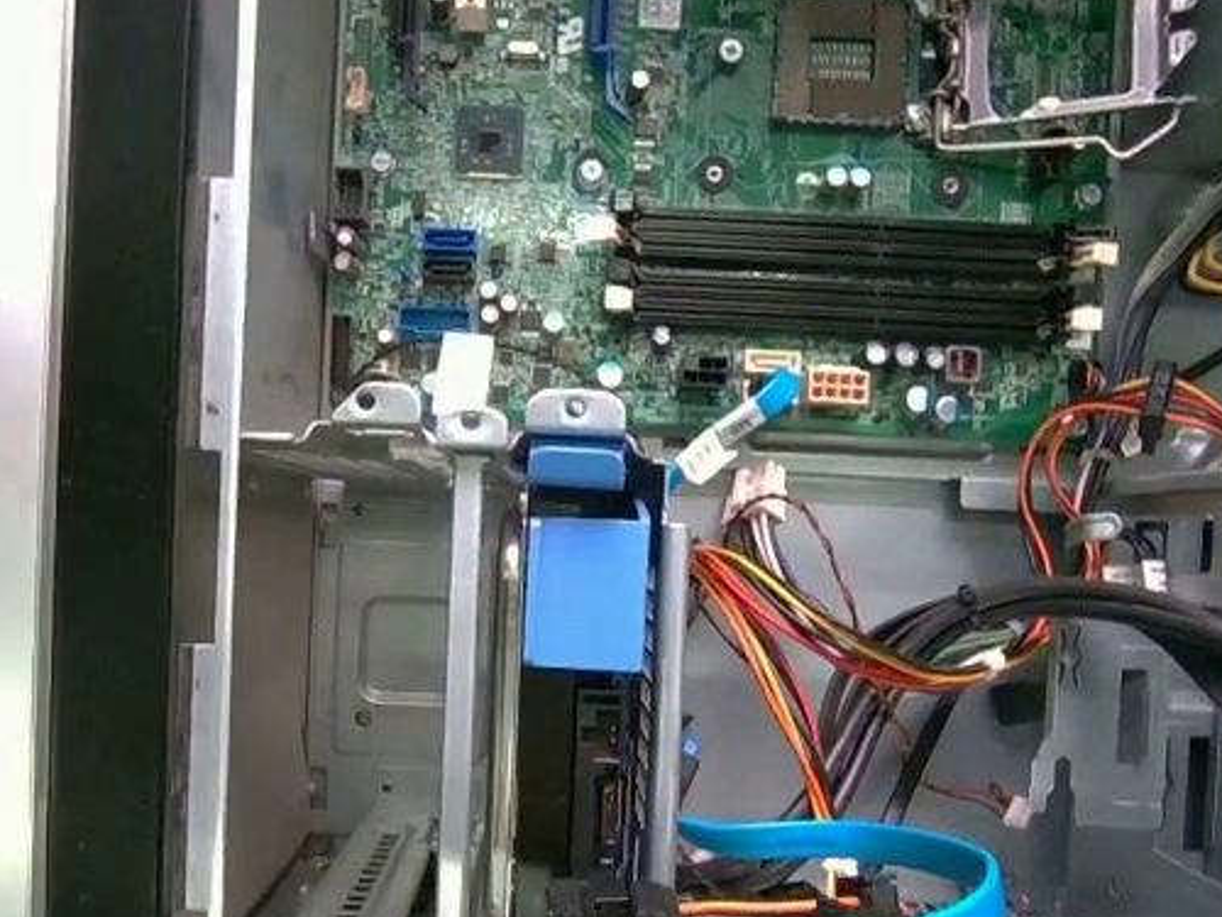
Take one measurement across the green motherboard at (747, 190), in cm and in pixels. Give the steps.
Actual span ≈ 23.9 cm
Edge pixels: (338, 177), (1102, 203)
Span in pixels = √((1102 - 338)² + (203 - 177)²) = 764 px
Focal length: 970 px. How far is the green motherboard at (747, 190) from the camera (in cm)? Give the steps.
Depth = focal length · actual span / span in pixels = 970 · 23.9 / 764 = 30.3 cm
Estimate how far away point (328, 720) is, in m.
0.321
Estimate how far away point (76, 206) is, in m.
0.150
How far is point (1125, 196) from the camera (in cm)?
31.3
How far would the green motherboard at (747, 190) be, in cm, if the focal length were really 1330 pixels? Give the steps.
Depth = focal length · actual span / span in pixels = 1330 · 23.9 / 764 = 41.6 cm
